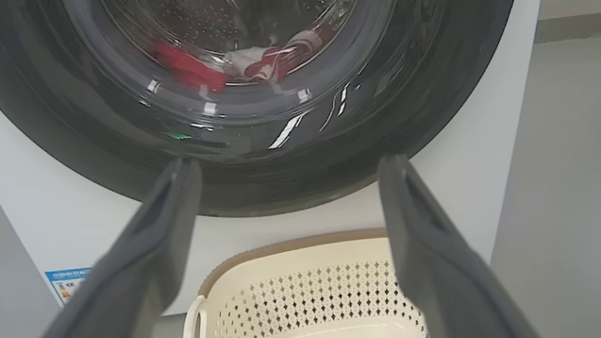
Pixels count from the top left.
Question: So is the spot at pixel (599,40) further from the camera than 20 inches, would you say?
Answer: Yep

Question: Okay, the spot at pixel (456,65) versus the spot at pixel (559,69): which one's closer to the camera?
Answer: The spot at pixel (456,65) is closer to the camera.

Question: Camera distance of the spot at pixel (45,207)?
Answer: Approximately 19.8 inches.

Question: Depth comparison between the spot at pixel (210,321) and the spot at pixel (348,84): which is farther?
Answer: It's the spot at pixel (210,321).

